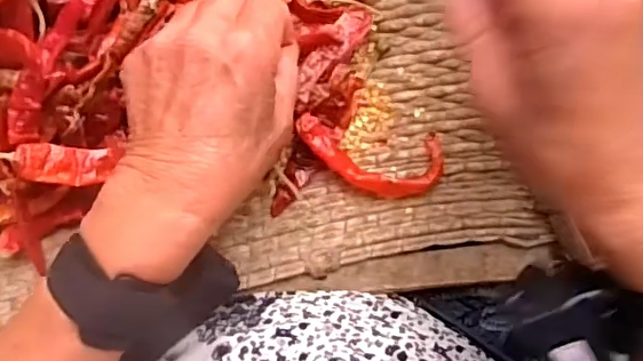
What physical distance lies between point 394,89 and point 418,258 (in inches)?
3.95

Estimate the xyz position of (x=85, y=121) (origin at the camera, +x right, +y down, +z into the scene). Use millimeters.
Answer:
(-125, -31, 338)

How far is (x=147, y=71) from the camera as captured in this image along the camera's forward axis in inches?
11.55

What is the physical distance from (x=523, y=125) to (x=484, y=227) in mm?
134

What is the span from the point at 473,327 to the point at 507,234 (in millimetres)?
63

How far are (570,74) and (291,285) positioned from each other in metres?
0.206

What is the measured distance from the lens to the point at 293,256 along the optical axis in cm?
36.9

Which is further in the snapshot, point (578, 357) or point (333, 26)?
point (333, 26)

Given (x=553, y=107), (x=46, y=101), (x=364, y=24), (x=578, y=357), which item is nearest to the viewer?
(x=553, y=107)

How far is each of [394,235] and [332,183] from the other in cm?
4.7

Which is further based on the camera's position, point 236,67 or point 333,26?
point 333,26

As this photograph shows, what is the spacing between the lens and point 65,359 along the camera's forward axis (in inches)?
10.88

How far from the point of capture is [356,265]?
0.372 metres

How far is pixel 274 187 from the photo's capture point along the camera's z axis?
37.0cm

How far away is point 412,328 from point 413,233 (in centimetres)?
5.5

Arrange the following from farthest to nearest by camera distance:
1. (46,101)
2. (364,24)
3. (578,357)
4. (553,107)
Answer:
1. (364,24)
2. (46,101)
3. (578,357)
4. (553,107)

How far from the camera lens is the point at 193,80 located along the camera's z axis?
284mm

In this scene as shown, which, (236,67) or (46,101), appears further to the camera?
(46,101)

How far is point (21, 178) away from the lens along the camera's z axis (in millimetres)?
318

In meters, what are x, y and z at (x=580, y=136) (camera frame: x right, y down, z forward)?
(0.094, -0.016, 0.231)

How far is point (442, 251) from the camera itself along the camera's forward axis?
37.6cm

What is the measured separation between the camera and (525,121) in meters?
0.244

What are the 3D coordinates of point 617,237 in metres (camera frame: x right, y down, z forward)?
(0.112, 0.021, 0.242)
